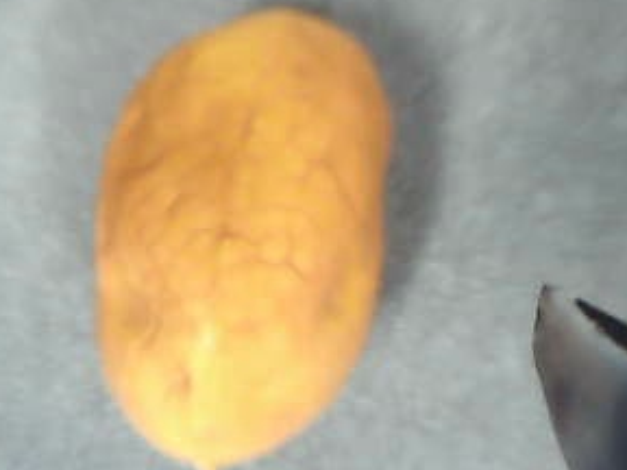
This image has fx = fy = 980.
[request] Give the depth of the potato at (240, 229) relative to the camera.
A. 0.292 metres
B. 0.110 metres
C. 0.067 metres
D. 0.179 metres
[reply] D
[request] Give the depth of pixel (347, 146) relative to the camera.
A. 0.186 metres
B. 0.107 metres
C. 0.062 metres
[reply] A
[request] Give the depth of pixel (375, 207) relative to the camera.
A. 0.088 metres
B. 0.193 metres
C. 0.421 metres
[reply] B
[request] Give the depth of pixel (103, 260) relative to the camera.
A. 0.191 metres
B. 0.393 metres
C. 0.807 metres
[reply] A
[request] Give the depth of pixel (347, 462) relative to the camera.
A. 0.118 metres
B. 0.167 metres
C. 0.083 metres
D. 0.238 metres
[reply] D
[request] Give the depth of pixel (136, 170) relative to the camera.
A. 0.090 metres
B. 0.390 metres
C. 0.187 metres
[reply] C
